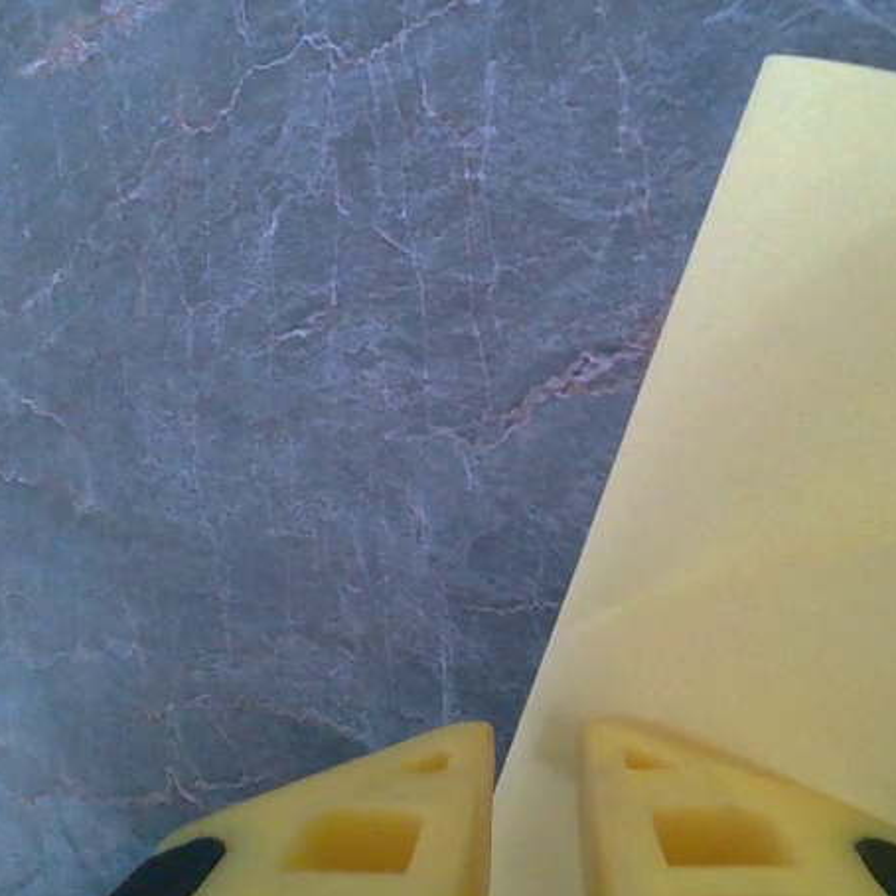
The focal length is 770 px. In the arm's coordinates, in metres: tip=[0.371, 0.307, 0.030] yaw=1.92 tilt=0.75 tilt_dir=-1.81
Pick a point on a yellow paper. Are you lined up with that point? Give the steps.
Yellow paper: at (867, 573)
Where the gripper would land if lowered straight down: (572, 737)
Error right in the picture ≈ 0.035 m
Error up in the picture ≈ 0.026 m
Picture right, in the arm's axes = (cos(yaw), sin(yaw)) = (cos(1.92), sin(1.92)) = (-0.342, 0.940)
Picture up, in the arm's axes = (-sin(yaw), cos(yaw)) = (-0.940, -0.342)
Move = error right × picture right + error up × picture up = 0.035 × (-0.342, 0.940) + 0.026 × (-0.940, -0.342) = (-0.036, 0.024) m
Goal = tip + move = (0.371, 0.307) + (-0.036, 0.024) = (0.335, 0.331) m
Distance to move = √((-0.036)² + 0.024²) = 0.043 m
Lined up (within 0.02 m)? 0.043 ≥ 0.02, so no
